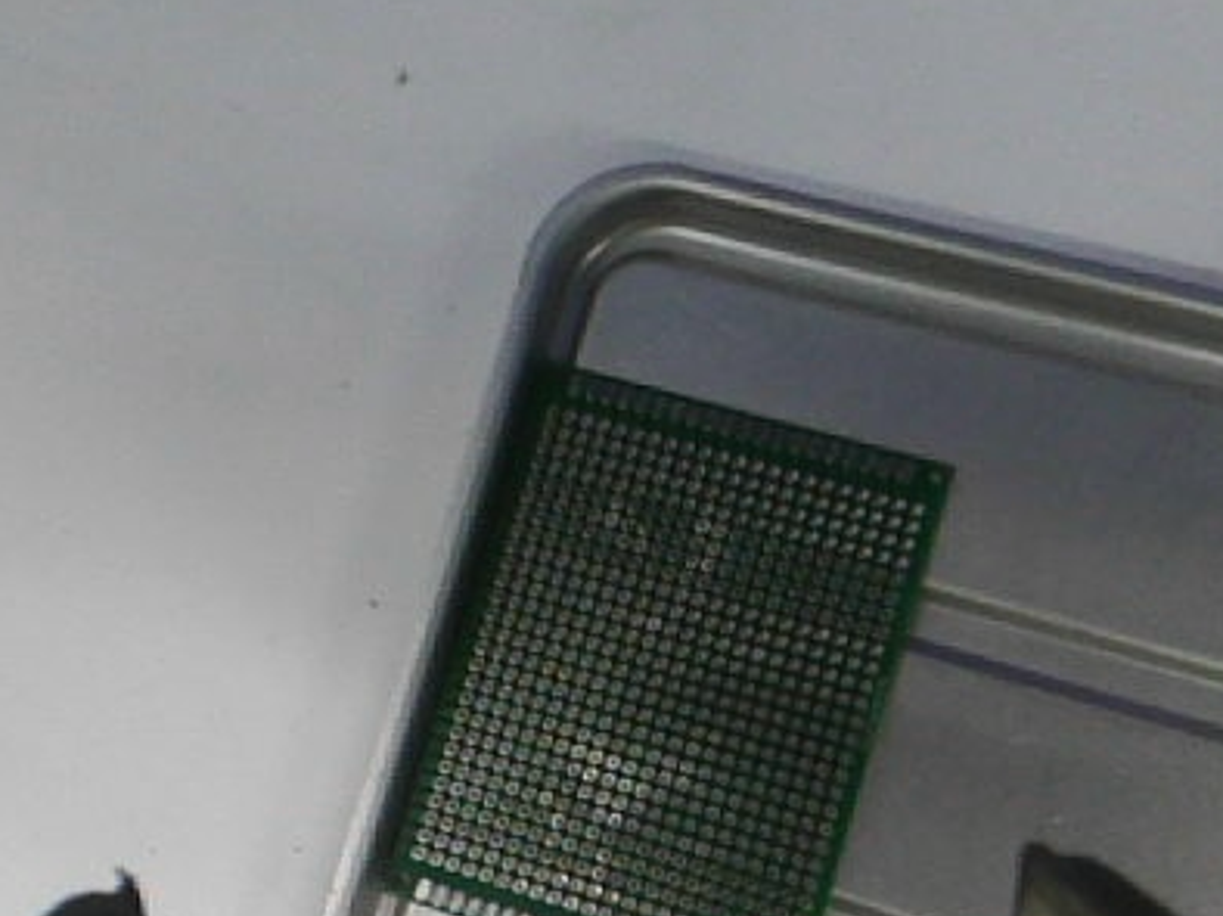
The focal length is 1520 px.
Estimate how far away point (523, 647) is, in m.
0.222
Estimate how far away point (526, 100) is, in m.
0.235
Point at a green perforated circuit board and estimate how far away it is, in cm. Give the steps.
Location: (678, 690)
Endpoints: (447, 621), (872, 749)
Span in the image = √((872 − 447)² + (749 − 621)²) = 444 px
Actual span ≈ 6.3 cm
Depth = focal length × actual span / span in the image = 1520 × 6.3 / 444 = 21.6 cm
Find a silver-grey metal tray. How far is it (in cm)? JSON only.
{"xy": [1060, 299], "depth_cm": 21.4}
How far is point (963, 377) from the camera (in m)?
0.217
